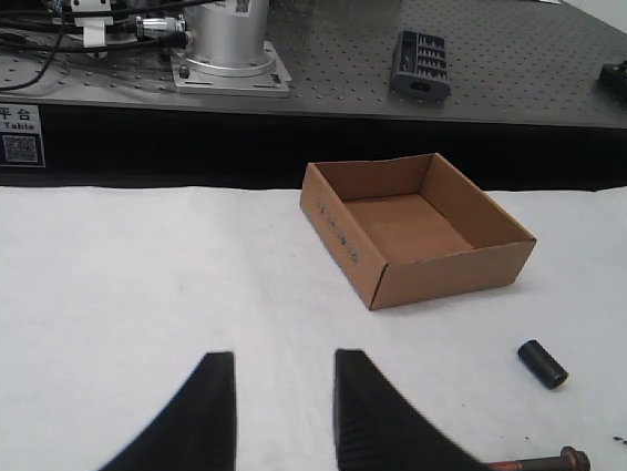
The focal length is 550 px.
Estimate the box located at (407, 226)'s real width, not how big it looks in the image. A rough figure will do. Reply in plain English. It measures about 17 cm.
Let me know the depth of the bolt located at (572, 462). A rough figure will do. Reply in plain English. About 34 cm.
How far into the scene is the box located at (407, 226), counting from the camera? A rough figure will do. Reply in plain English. Maybe 54 cm.
